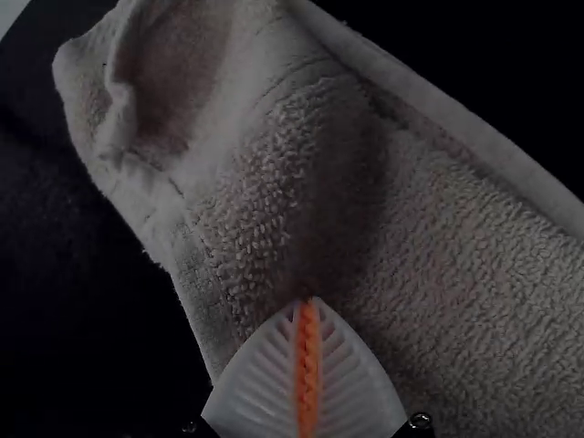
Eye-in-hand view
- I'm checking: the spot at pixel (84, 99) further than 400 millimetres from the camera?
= No
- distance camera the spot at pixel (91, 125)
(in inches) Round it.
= 7
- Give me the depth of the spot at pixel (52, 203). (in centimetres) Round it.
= 25
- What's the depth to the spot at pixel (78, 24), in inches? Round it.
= 12
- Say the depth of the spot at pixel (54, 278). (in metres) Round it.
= 0.23
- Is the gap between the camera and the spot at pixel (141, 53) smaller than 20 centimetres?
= Yes
